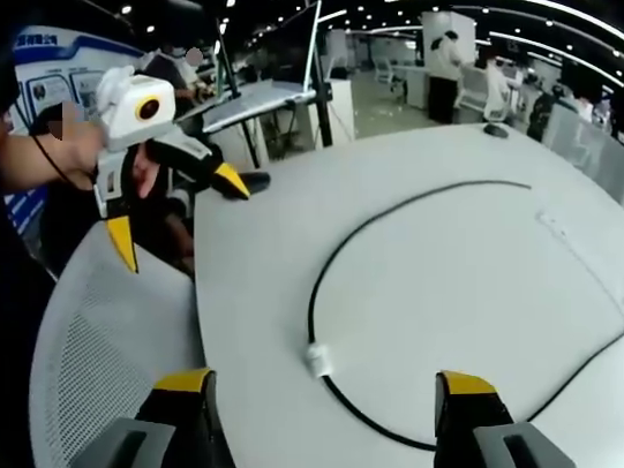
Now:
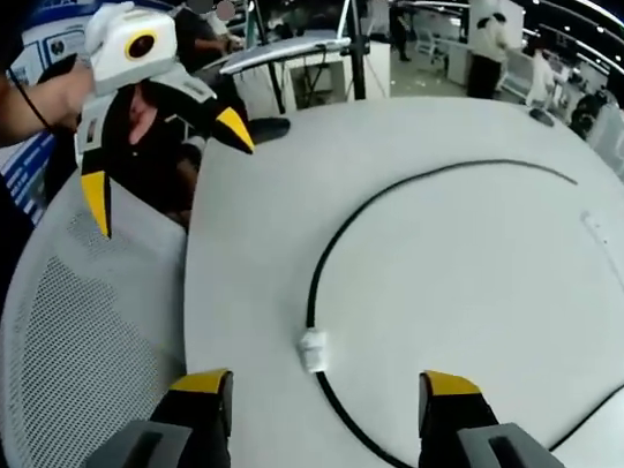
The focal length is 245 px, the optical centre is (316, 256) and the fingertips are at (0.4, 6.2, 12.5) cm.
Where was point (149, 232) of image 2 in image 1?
[157, 280]
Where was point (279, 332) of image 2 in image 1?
[285, 349]
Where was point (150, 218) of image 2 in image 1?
[156, 266]
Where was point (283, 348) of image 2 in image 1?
[290, 361]
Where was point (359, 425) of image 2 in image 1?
[366, 414]
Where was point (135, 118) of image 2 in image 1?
[139, 174]
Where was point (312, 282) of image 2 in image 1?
[309, 307]
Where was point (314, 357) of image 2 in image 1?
[319, 365]
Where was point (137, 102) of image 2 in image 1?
[140, 159]
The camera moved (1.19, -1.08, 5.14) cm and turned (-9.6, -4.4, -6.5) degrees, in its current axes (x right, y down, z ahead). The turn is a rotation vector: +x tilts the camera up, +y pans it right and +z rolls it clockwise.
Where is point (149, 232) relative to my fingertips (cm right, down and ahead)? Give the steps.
In image 1: (157, 280)
Lens distortion: too large to triangulate
Depth ~ 24.1 cm
Right of the camera ~ -20.0 cm
Down from the camera ~ -2.9 cm
From the fingertips = (right, down, depth) - fingertips = (-20.0, -2.9, 24.1) - (0.4, 6.2, 12.5) = (-20.4, -9.1, 11.6) cm
Would closing now pinch that exact spot? no
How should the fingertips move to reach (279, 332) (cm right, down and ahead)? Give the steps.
In image 1: (285, 349)
Lens distortion: too large to triangulate
Depth ~ 19.2 cm
Right of the camera ~ -3.0 cm
Down from the camera ~ 6.2 cm
From the fingertips = (right, down, depth) - fingertips = (-3.0, 6.2, 19.2) - (0.4, 6.2, 12.5) = (-3.4, 0.0, 6.7) cm
Would closing now pinch that exact spot? no
